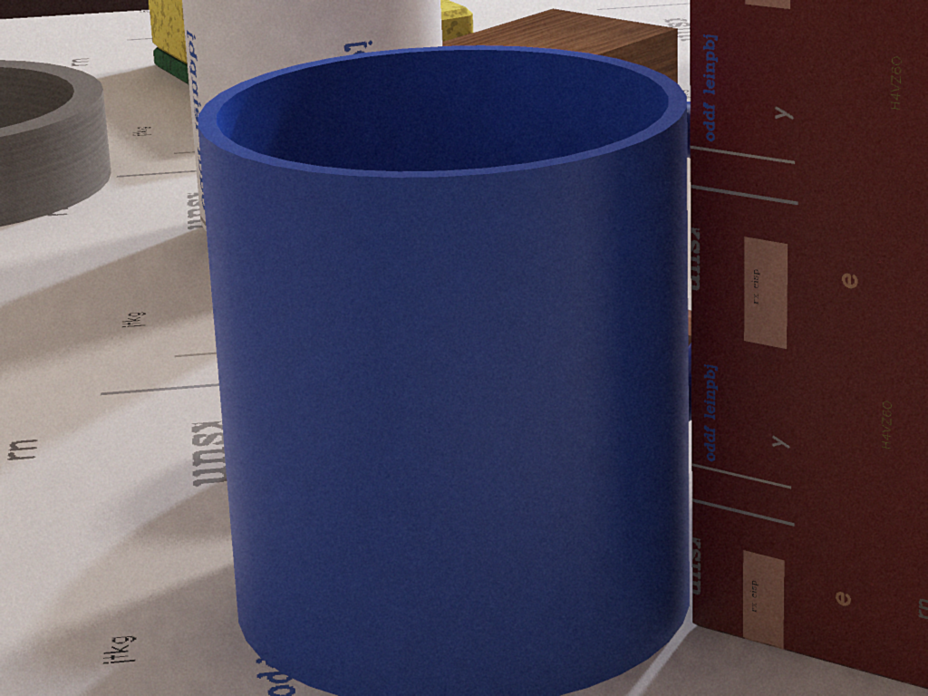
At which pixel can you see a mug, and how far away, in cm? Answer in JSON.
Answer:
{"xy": [453, 366], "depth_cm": 35.9}

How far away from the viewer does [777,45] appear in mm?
357

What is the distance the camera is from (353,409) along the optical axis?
1.195 feet

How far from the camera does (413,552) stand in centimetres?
37.0

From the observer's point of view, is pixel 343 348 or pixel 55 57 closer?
pixel 343 348

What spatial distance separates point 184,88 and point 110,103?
0.026 m

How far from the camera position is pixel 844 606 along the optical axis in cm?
38.3

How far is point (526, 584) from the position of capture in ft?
1.226

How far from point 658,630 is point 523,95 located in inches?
3.82

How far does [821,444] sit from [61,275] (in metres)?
0.264

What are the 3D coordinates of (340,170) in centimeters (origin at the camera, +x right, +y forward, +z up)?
(-1.8, 35.3, 2.6)

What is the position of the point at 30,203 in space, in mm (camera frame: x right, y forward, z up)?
(-115, 628, 38)

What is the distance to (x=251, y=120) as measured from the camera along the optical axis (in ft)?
1.320

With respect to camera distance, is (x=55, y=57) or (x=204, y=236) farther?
(x=55, y=57)

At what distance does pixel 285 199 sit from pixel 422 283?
24mm

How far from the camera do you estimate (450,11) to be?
70.9 cm

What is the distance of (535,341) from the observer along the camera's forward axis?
360 mm

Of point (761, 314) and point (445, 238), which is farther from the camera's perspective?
point (761, 314)
